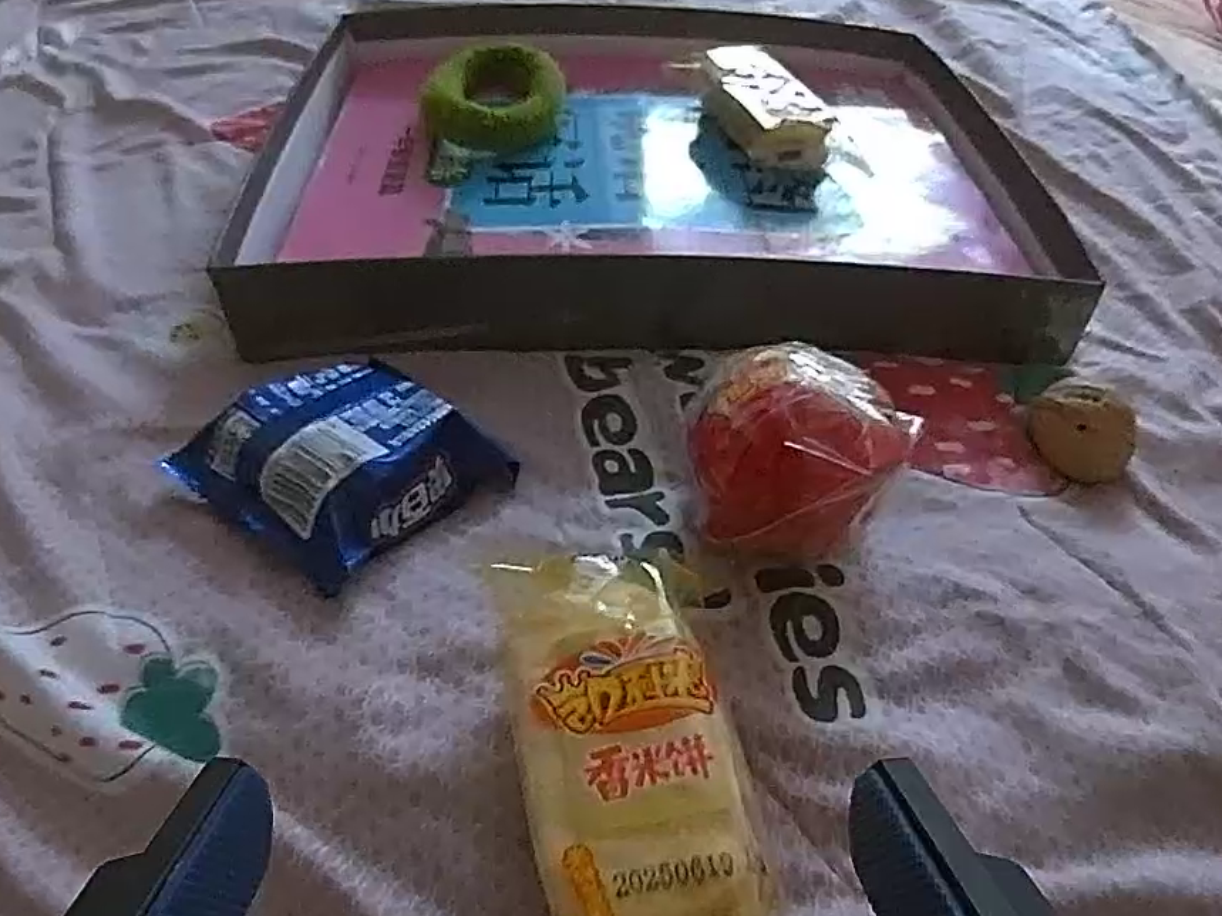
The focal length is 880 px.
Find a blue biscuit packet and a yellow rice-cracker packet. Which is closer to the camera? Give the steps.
Blue biscuit packet: pixel (339, 470), depth ≈ 21.0 cm
Yellow rice-cracker packet: pixel (638, 798), depth ≈ 14.9 cm
Compare the depths: 14.9 < 21.0
Closer to the camera: yellow rice-cracker packet
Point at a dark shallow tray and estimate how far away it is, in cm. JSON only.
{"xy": [653, 315], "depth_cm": 27.1}
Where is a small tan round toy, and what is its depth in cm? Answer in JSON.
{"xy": [1079, 433], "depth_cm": 23.4}
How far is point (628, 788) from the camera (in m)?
0.150
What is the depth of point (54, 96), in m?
0.406
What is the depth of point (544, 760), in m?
0.158
